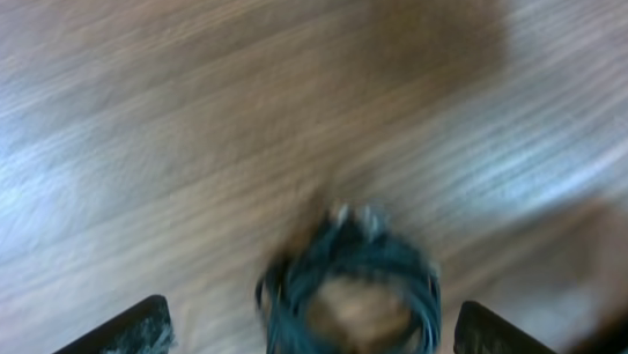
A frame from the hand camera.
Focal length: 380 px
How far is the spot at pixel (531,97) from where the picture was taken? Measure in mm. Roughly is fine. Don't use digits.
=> two hundred seventeen millimetres
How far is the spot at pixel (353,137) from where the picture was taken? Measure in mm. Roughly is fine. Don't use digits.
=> one hundred ninety-three millimetres
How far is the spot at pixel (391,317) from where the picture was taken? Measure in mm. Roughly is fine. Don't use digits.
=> two hundred thirteen millimetres
